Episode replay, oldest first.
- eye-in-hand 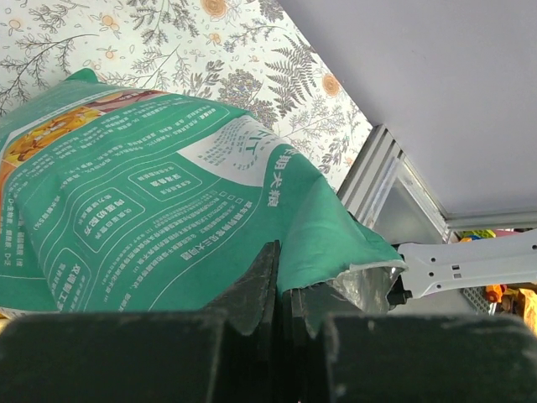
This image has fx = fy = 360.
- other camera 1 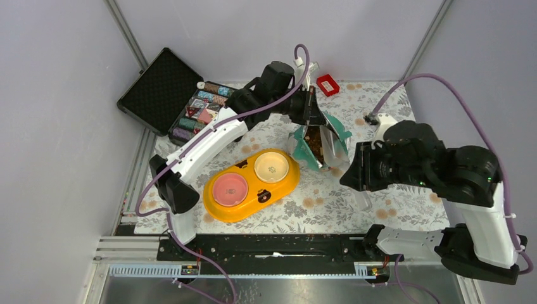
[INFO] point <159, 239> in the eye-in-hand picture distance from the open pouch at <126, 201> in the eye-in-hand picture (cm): 3.0
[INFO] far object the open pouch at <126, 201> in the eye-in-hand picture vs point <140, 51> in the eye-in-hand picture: point <140, 51> in the eye-in-hand picture
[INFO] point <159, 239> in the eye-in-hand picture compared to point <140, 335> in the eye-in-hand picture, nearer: point <140, 335> in the eye-in-hand picture
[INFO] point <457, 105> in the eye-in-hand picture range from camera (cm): 60.1
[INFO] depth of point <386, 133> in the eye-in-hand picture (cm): 71.9
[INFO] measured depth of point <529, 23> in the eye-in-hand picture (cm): 45.5
